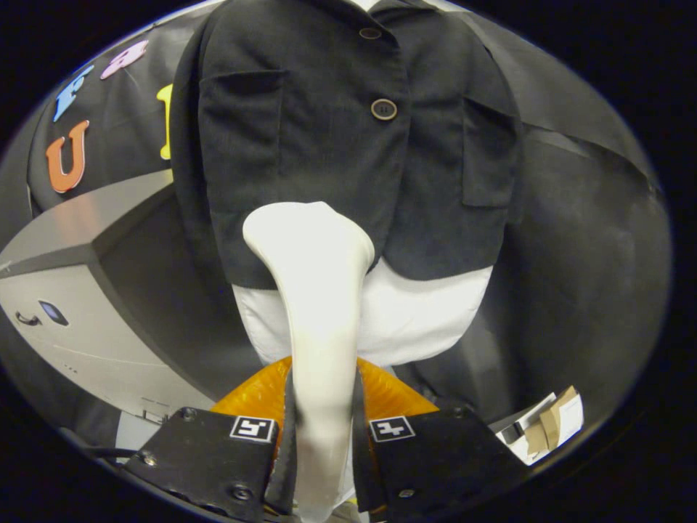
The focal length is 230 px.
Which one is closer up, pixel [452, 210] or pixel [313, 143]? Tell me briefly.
Pixel [313, 143].

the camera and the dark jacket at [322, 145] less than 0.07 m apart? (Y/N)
N

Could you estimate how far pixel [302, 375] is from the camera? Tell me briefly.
0.101 m.

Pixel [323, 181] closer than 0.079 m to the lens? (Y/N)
N

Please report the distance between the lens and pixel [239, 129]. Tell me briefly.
I'd say 0.155 m.

